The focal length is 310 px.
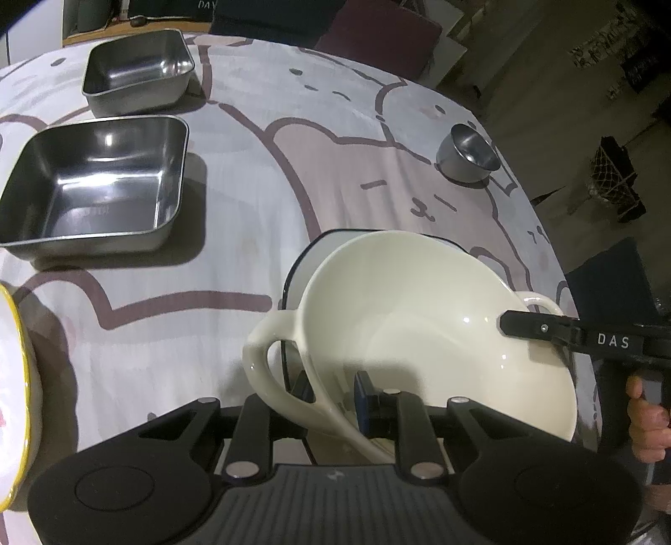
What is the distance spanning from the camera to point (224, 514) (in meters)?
0.045

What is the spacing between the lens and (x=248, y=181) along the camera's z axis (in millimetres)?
233

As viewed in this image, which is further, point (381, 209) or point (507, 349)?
point (381, 209)

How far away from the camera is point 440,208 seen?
325 millimetres

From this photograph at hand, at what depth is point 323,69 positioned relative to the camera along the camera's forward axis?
1.160ft

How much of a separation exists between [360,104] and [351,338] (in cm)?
33.3

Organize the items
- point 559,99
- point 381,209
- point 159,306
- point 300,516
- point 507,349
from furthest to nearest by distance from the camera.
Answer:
point 559,99 > point 381,209 > point 507,349 > point 159,306 > point 300,516

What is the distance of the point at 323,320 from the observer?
0.155 m

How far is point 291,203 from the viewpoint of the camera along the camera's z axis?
0.242 metres

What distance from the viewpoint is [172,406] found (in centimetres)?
15.6

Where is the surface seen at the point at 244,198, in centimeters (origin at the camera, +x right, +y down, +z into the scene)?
(-7.0, -8.4, 22.5)

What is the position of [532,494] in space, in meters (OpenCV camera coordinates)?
(0.039, 0.038, 0.045)

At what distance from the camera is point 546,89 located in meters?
1.649

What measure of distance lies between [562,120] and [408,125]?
2.398 meters

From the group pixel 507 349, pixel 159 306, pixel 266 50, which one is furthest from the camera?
pixel 266 50

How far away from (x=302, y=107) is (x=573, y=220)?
2.323 m

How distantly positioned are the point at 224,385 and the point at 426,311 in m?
0.141

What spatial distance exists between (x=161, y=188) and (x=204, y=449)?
0.659 feet

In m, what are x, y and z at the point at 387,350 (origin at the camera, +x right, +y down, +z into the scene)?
(0.033, 0.027, 0.192)

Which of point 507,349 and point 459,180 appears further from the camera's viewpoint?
point 459,180

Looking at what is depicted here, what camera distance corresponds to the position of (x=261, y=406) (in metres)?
0.093

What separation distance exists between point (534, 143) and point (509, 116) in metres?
0.380

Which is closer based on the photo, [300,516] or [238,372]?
[300,516]
